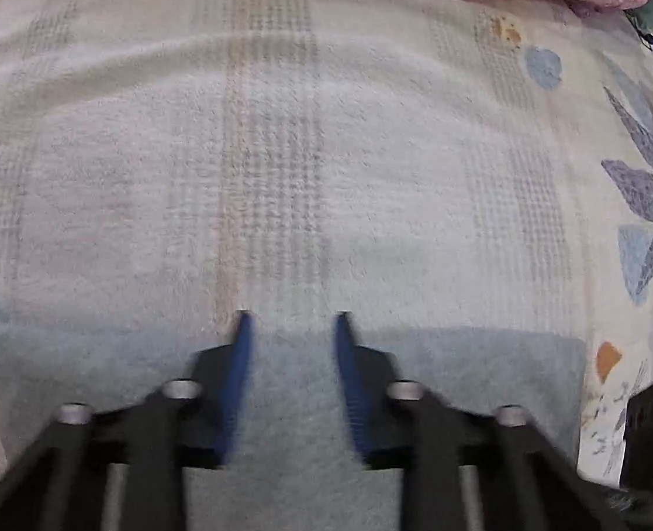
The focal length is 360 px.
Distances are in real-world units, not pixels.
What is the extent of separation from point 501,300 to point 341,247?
0.136m

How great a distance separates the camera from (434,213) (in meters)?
0.245

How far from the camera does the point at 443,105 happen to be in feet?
0.852

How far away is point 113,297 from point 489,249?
26.4 centimetres

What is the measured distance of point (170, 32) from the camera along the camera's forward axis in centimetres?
21.7

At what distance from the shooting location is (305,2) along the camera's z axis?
244 millimetres

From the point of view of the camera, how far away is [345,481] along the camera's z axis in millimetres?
212

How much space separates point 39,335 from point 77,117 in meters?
0.158

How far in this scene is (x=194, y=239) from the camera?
8.20 inches

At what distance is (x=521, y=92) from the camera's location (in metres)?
0.283

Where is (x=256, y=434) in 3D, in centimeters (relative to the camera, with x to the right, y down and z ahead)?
(-4.1, 10.5, 20.2)

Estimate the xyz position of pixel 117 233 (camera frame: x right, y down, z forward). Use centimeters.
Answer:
(-13.1, -1.8, 19.8)

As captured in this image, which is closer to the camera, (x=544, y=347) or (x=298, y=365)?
(x=298, y=365)

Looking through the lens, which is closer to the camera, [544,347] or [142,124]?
[142,124]

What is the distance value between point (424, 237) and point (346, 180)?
0.216 feet

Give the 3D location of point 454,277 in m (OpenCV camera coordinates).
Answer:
(0.091, 0.009, 0.245)

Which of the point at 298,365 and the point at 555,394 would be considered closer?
the point at 298,365

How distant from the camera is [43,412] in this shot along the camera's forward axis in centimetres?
17.1

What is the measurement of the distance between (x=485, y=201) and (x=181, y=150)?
226 mm

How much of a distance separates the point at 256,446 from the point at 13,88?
33.5 centimetres

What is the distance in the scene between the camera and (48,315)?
7.11 inches
